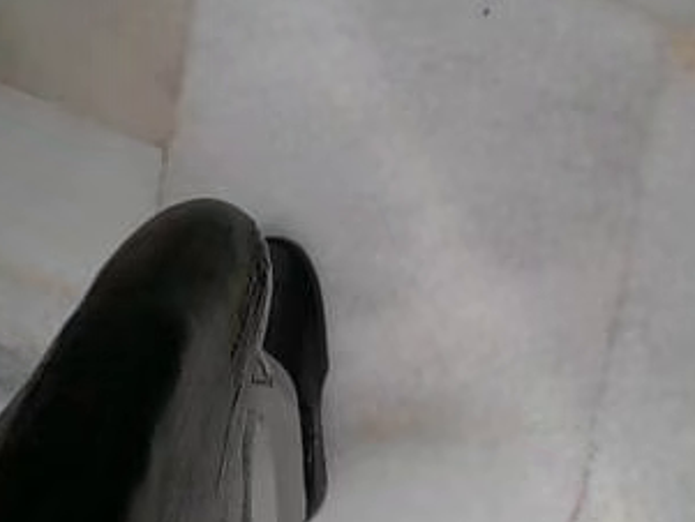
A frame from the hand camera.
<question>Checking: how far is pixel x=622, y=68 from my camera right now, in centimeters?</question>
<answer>Depth: 60.5 cm.</answer>
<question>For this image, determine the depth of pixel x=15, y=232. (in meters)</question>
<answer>I'd estimate 0.620 m.</answer>
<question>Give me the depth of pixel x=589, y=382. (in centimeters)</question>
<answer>63.5 cm from the camera.</answer>
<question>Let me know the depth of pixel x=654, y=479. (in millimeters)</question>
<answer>Looks like 645 mm.</answer>
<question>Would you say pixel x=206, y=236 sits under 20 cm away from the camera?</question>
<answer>yes</answer>
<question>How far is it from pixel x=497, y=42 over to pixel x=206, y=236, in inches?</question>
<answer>About 21.3 in.</answer>
